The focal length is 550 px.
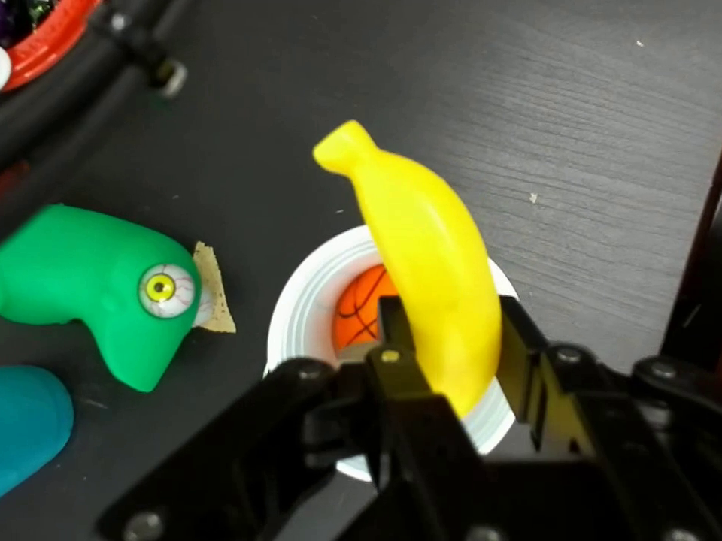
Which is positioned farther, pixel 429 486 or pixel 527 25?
pixel 527 25

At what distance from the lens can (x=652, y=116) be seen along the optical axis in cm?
31.6

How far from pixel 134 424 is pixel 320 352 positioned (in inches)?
6.22

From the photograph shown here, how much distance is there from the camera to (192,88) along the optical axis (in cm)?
33.3

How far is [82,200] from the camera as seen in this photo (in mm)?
337

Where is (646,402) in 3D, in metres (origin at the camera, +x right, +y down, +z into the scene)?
(0.060, 0.028, 0.117)

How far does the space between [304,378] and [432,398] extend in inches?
1.09

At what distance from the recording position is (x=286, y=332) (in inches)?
8.31

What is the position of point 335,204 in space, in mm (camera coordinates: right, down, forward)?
(-15, -39, 327)

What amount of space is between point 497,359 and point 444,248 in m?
0.036

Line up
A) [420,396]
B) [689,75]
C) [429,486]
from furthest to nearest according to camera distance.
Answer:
[689,75] → [420,396] → [429,486]

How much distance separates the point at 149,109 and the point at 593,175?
0.266 m

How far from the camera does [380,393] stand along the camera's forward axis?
0.110 m

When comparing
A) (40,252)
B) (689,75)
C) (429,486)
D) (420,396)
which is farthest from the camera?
(689,75)

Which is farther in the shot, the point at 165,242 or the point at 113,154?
the point at 113,154

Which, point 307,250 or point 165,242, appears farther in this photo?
point 307,250

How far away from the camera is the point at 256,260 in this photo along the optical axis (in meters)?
0.330

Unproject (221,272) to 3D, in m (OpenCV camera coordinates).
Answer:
(-0.084, 0.001, 0.331)

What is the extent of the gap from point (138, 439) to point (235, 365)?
0.251 feet

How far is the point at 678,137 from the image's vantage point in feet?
1.033

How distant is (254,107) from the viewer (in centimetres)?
33.1

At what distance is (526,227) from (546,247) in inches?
0.64

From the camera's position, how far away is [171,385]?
332mm
